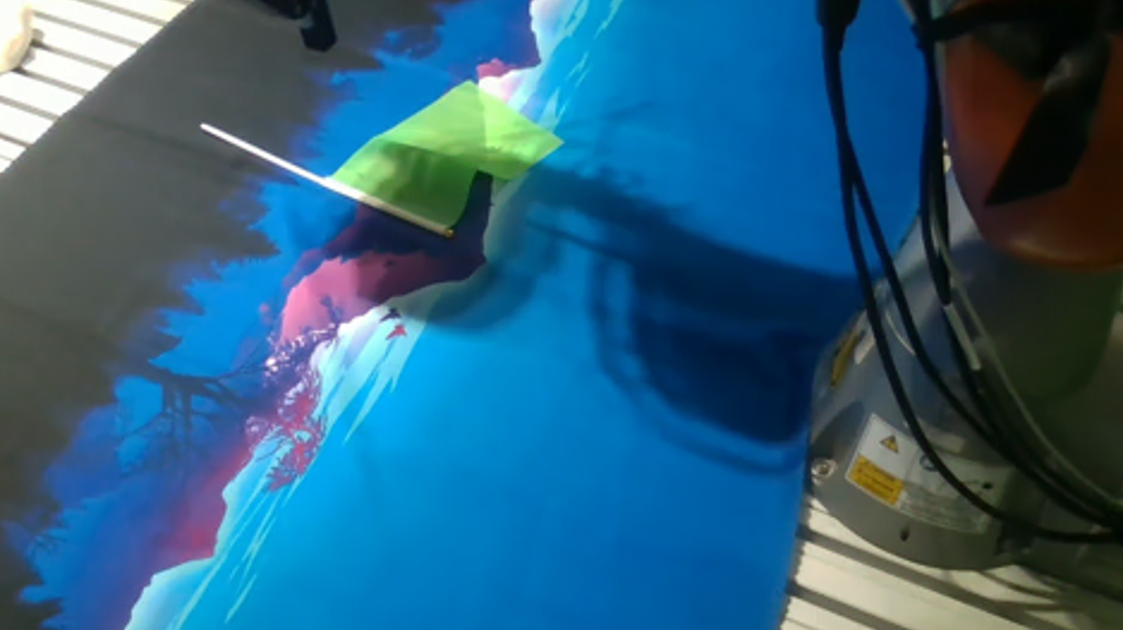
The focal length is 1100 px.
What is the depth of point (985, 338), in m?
0.652
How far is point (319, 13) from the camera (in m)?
0.826
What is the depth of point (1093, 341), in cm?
63.8
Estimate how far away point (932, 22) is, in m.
0.516
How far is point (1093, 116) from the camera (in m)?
0.467
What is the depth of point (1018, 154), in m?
0.491
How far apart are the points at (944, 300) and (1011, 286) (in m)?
0.141
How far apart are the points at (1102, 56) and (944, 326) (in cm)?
24.2
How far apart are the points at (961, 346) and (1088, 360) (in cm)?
6.8
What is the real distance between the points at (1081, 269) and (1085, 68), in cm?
9.3
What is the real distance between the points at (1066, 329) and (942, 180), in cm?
9.4
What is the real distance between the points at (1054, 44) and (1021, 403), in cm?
26.3
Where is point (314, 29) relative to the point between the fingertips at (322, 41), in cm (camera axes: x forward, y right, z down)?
-2.6, -0.2, -0.4
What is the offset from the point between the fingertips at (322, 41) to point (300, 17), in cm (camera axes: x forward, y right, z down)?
-3.8, -1.1, -1.0
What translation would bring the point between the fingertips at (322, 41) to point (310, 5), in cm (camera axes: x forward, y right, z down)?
-4.3, -0.3, -1.8
